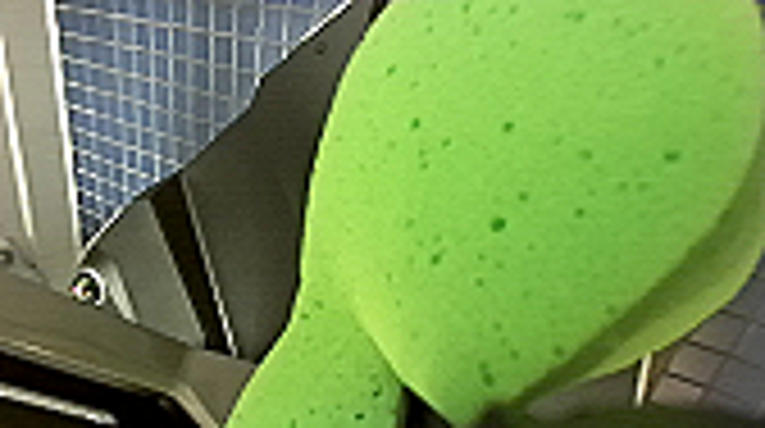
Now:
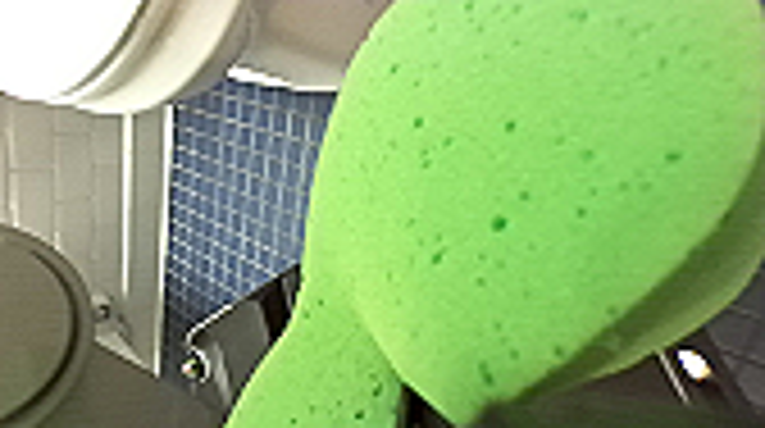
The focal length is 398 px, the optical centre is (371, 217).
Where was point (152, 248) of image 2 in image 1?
[56, 183]
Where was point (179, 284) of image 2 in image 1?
[95, 223]
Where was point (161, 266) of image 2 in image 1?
[72, 204]
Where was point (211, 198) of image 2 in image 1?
[115, 115]
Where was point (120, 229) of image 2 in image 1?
[8, 161]
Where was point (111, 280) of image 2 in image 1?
[8, 221]
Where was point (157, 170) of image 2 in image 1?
[45, 89]
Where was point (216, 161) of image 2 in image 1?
[113, 70]
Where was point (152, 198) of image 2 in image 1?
[45, 123]
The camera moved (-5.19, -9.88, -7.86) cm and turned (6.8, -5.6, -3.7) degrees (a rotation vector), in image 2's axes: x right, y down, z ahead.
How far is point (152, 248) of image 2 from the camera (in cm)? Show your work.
In image 1: (56, 183)
Lens distortion: small
With the camera's turn undone = (56, 183) rotated by (-6.8, 5.6, 3.7) degrees = (118, 213)
Disparity in y = 213 - 248 = -35 px
Pixels from centre = 213 - 217 = -4 px
Depth = (focal length · move down - pixels from centre · move ahead) / disparity = (398 · (-9.88) - (-4) · (-7.86)) / (-35) = (-3932.24 - 31.44) / (-35) = -3963.68 / (-35) = 113.2 cm
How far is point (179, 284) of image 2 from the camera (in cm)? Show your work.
In image 1: (95, 223)
Lens distortion: small
With the camera's turn undone = (95, 223) rotated by (-6.8, 5.6, 3.7) degrees = (146, 253)
Disparity in x = 146 - 179 = -33 px
Pixels from centre = 146 - 371 = -225 px
Depth = (focal length · move right - pixels from centre · move ahead) / disparity = (398 · (-5.19) - (-225) · (-7.86)) / (-33) = (-2065.62 - 1768.5) / (-33) = -3834.12 / (-33) = 116.2 cm
